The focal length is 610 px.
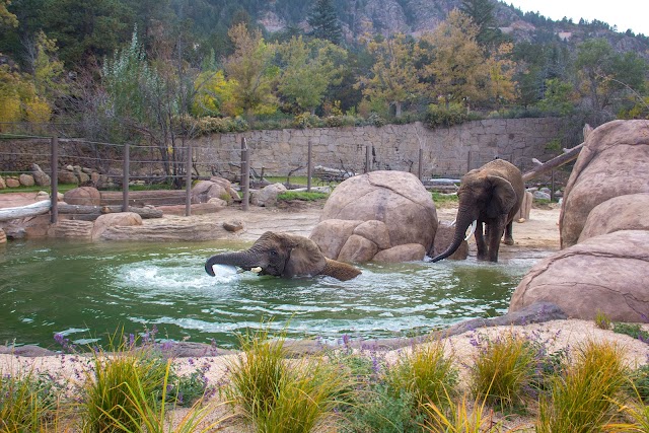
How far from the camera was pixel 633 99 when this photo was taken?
1071 inches

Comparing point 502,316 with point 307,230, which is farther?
point 307,230

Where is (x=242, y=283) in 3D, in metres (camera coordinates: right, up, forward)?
(-1.01, -0.83, 7.59)

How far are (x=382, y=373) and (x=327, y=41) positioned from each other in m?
49.7

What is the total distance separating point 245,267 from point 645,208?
14.5 feet

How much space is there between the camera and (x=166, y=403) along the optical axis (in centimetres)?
311

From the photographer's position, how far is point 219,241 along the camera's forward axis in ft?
38.7

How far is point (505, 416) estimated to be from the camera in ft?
9.78

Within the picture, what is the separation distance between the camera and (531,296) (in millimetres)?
5297

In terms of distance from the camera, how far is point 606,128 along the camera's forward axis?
8461 millimetres

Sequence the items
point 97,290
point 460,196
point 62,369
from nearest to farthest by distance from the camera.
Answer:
1. point 62,369
2. point 97,290
3. point 460,196

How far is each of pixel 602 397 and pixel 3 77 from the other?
20995 millimetres

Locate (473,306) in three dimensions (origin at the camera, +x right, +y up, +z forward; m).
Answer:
(1.63, -0.99, 6.71)

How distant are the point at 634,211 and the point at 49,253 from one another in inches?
340

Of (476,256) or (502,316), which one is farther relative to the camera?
(476,256)

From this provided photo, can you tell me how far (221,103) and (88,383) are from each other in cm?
3253

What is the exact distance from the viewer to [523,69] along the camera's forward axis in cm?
4747

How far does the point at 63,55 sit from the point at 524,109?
959 inches

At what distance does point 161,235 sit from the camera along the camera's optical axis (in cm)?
1177

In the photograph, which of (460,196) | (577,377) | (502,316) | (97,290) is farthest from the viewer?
(460,196)

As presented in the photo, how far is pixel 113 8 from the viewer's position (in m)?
32.8

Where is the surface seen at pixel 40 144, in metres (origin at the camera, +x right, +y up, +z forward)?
(-10.45, 2.65, 22.45)

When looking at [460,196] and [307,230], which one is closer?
[460,196]
